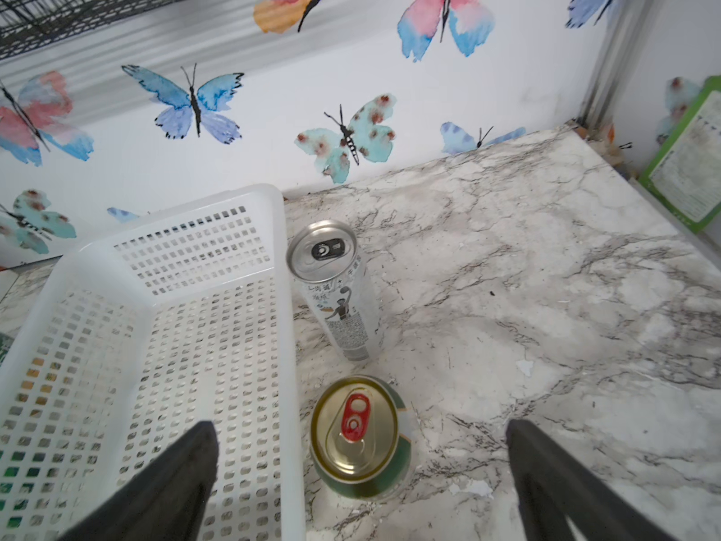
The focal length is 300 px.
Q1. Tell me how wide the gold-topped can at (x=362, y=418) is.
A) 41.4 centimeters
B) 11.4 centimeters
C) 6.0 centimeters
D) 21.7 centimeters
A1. C)

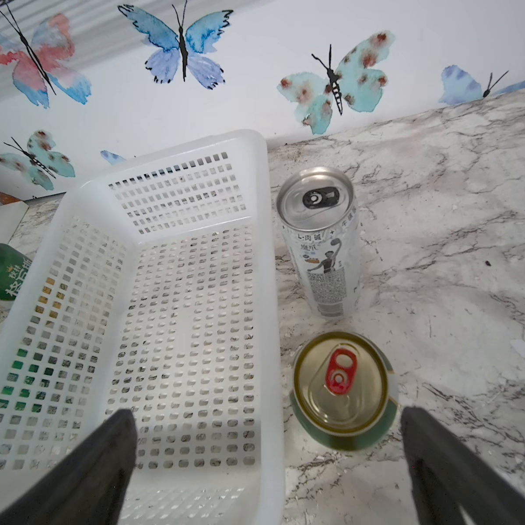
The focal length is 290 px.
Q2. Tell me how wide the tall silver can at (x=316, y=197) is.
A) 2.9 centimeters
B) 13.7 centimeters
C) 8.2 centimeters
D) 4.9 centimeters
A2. D)

